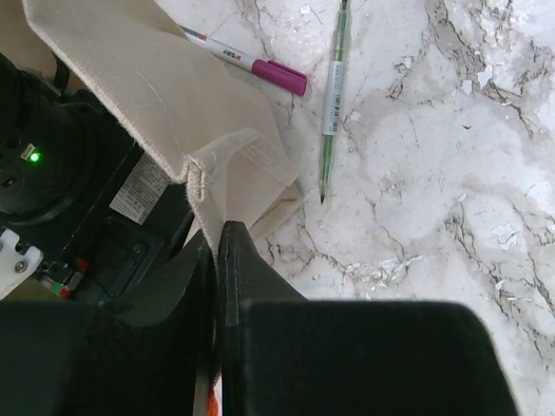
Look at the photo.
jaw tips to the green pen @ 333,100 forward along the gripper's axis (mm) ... 133
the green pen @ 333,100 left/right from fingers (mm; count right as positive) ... +69
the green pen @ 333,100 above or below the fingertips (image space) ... above
